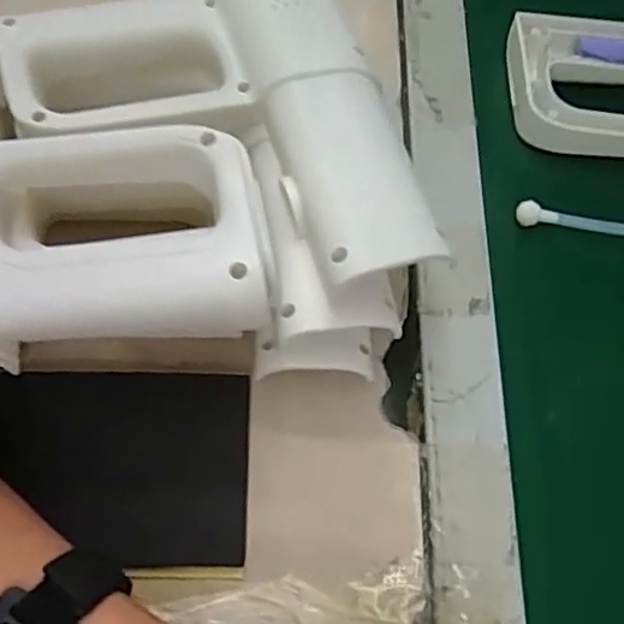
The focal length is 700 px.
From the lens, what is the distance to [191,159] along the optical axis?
0.954 ft

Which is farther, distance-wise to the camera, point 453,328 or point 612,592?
point 612,592

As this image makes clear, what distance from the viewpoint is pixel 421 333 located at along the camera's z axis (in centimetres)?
37.9

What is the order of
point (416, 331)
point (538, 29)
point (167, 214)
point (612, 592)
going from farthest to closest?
1. point (612, 592)
2. point (538, 29)
3. point (416, 331)
4. point (167, 214)

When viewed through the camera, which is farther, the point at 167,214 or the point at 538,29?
the point at 538,29

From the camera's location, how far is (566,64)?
1.429 ft

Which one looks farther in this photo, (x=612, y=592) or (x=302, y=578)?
(x=612, y=592)

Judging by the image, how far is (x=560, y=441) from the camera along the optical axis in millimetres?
493

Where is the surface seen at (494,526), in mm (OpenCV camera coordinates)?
(86, 102, 350)

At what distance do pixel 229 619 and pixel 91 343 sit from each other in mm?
147

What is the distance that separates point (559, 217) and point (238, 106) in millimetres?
198

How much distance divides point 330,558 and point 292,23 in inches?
10.28

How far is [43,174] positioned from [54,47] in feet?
0.314

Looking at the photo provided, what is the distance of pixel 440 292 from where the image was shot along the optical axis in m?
0.387

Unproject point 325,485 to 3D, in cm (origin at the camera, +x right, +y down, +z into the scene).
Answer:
(0.5, 8.5, 35.4)

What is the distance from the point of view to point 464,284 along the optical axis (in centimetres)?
39.6

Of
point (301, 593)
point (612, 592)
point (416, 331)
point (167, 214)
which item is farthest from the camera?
point (612, 592)

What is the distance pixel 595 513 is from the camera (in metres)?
0.494

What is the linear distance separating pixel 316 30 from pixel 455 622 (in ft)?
0.939

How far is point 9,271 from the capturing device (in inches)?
10.77

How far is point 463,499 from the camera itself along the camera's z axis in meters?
0.355

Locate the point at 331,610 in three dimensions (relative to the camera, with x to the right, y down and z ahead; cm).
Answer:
(0.8, 13.5, 32.8)

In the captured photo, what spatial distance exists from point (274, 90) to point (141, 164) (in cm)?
8.2
